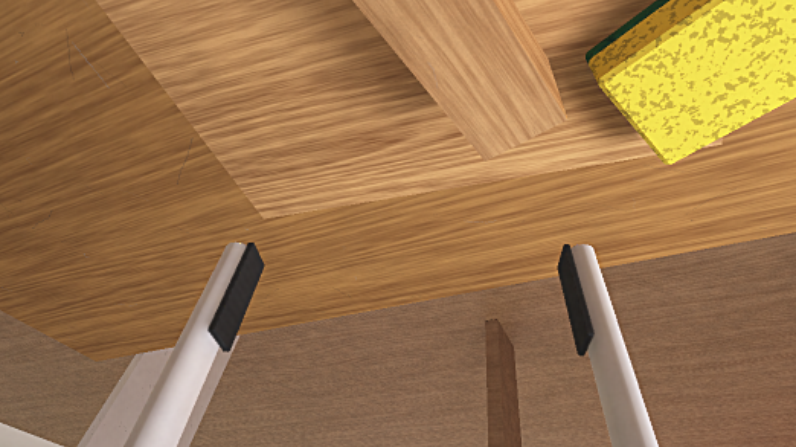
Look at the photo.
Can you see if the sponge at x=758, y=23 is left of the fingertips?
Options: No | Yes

No

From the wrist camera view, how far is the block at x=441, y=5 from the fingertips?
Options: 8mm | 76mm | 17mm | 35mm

76mm

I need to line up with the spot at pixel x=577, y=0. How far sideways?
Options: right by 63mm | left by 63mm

right by 63mm

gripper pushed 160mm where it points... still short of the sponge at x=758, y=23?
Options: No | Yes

No

